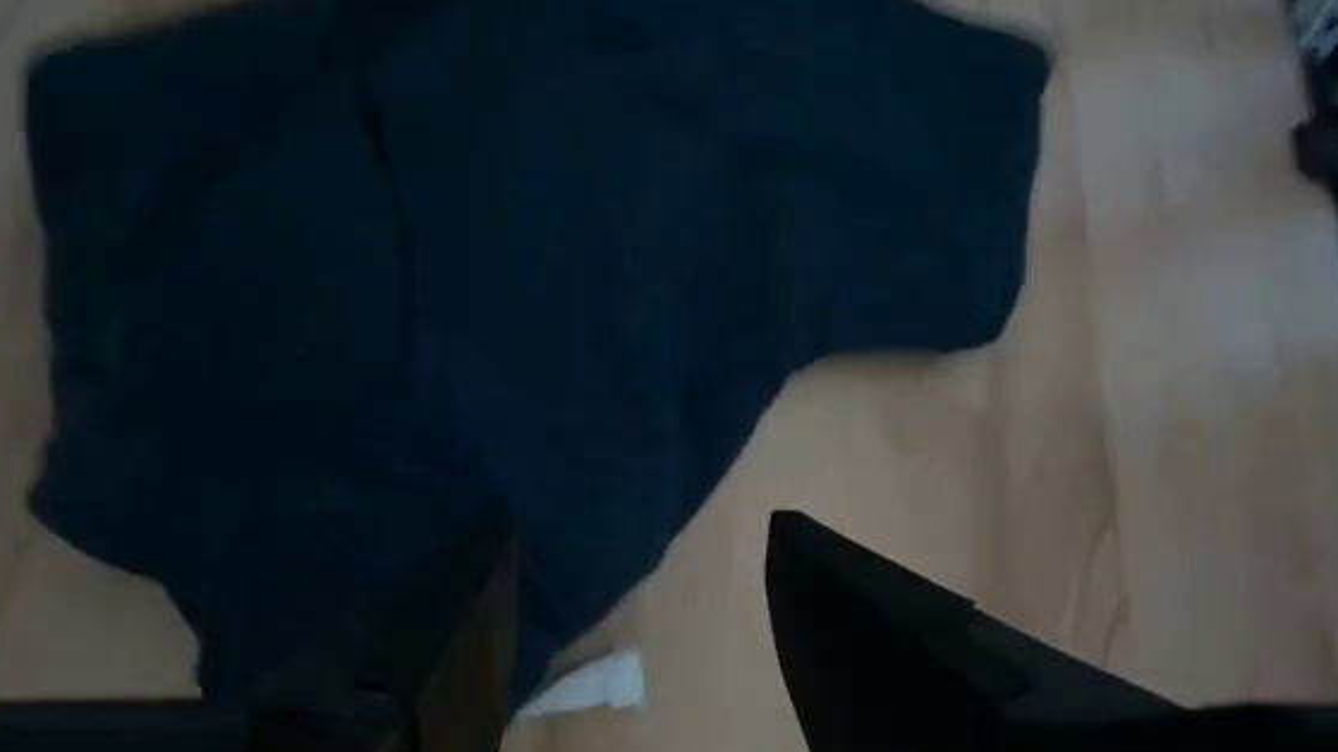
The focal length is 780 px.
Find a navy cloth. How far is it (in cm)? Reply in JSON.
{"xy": [475, 221], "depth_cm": 19.5}
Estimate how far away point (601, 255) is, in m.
0.203
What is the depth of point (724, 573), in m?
0.203
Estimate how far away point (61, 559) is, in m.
0.158
